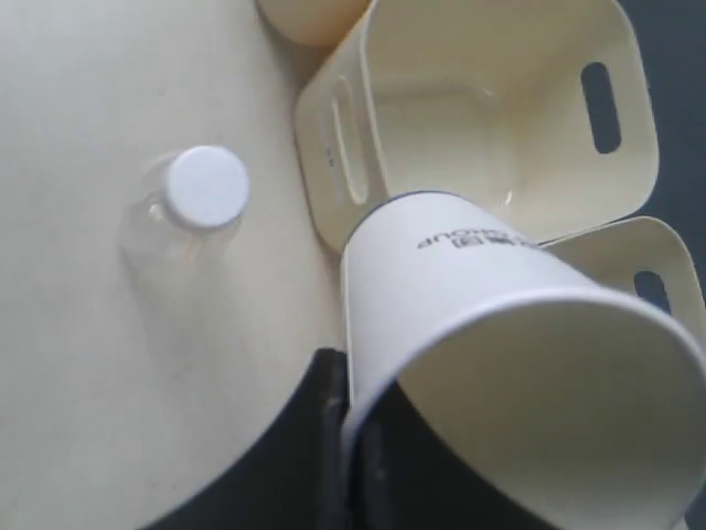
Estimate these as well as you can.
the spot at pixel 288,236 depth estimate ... 432 millimetres
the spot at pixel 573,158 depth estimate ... 475 millimetres
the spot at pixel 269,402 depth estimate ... 410 millimetres
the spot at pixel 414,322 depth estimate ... 94 millimetres
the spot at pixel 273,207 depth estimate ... 429 millimetres
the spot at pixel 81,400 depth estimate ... 357 millimetres
